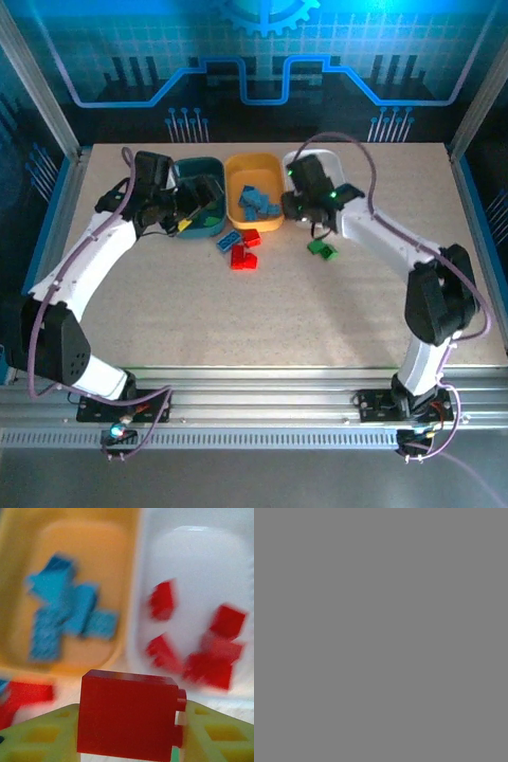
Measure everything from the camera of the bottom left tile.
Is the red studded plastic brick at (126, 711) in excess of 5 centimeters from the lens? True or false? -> true
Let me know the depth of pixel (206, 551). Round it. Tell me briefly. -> Looks like 29 centimeters.
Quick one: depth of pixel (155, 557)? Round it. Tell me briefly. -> That's 29 centimeters.
